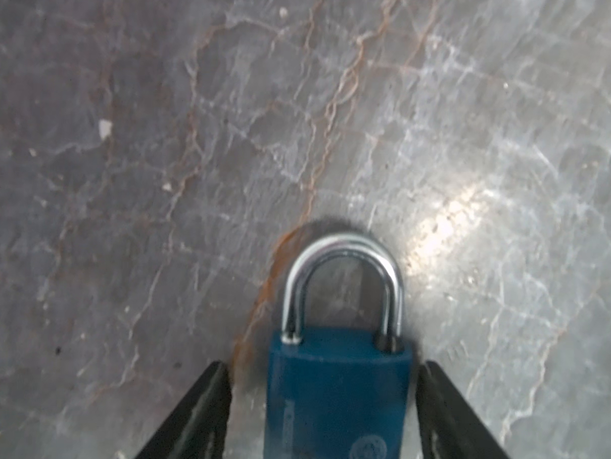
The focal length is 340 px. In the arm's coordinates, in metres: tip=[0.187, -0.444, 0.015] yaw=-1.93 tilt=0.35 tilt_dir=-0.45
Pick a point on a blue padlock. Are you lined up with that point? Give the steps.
Blue padlock: pixel (336, 409)
Spot straight below the gripper: (318, 386)
Error right in the image ~ 0.004 m
Error up in the image ~ 0.000 m
Image right, in the arm's axes = (cos(yaw), sin(yaw)) = (cos(-1.93), sin(-1.93)) = (-0.352, -0.936)
Image up, in the arm's axes = (-sin(yaw), cos(yaw)) = (0.936, -0.352)
Move = error right * image right + error up * image up = 0.004 * (-0.352, -0.936) + 0.000 * (0.936, -0.352) = (-0.001, -0.004) m
Target = tip + move = (0.187, -0.444) + (-0.001, -0.004) = (0.186, -0.448) m
Distance to move = sqrt((-0.001)**2 + (-0.004)**2) = 0.004 m
Lined up (within 0.02 m)? 0.004 < 0.02, so yes
